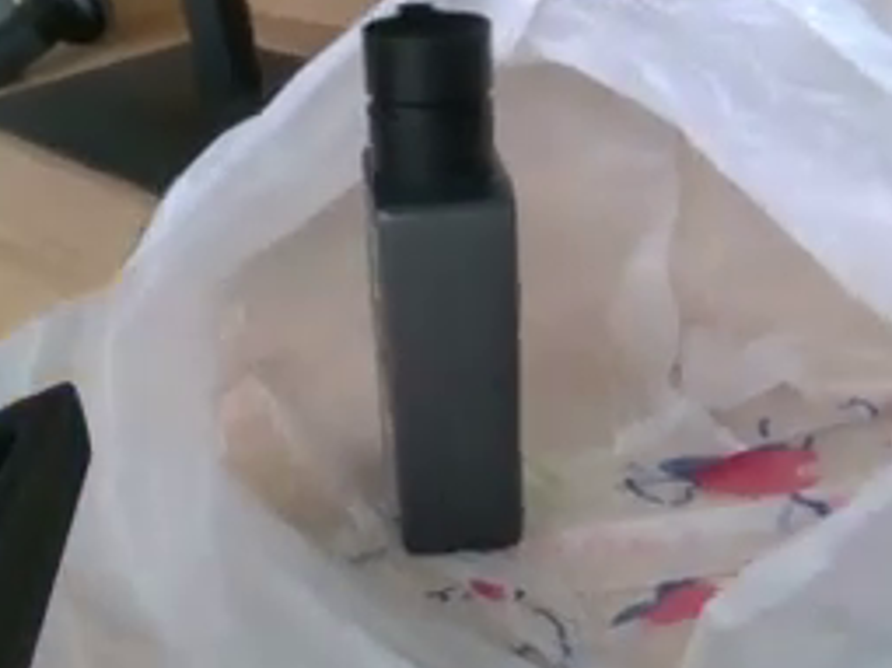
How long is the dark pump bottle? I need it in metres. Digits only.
0.140
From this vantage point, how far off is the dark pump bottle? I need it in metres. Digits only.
0.269
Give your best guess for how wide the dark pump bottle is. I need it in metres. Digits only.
0.033
